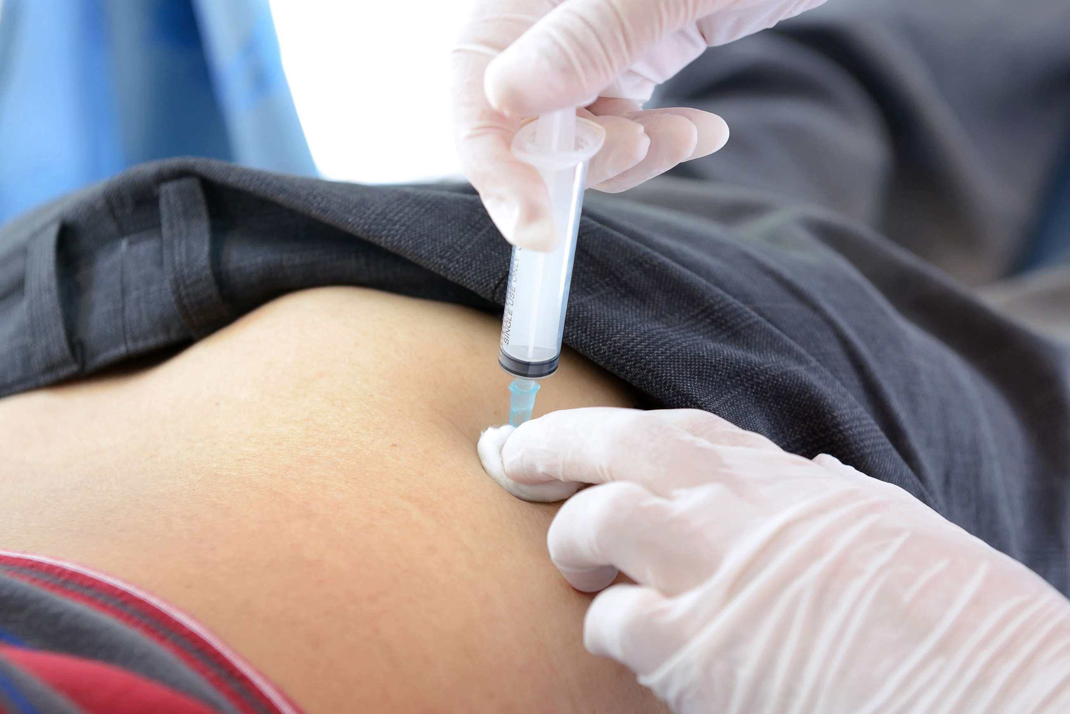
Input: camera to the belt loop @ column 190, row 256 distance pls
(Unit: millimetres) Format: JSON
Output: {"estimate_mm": 320}
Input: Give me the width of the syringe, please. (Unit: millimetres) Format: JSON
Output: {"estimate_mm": 16}
